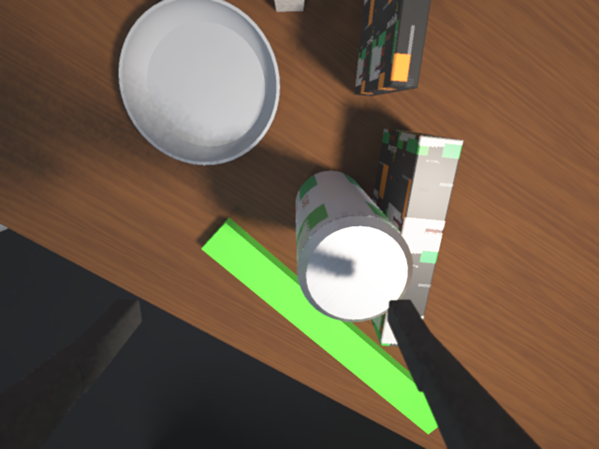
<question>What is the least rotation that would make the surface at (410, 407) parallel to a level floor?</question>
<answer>0°.</answer>
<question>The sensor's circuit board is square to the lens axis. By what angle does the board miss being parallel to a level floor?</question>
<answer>17°.</answer>
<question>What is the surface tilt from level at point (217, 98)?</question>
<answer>0°.</answer>
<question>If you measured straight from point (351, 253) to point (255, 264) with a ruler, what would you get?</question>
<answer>14.1 centimeters.</answer>
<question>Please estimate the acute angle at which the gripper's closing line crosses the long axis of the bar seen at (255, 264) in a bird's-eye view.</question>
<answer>43°.</answer>
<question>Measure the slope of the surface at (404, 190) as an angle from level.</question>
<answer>90°.</answer>
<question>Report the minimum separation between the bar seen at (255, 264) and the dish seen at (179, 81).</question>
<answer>4.5 centimeters.</answer>
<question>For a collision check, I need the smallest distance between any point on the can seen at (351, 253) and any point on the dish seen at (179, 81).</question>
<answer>4.5 centimeters.</answer>
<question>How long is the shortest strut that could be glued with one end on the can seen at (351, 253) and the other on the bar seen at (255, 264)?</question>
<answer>3.6 centimeters.</answer>
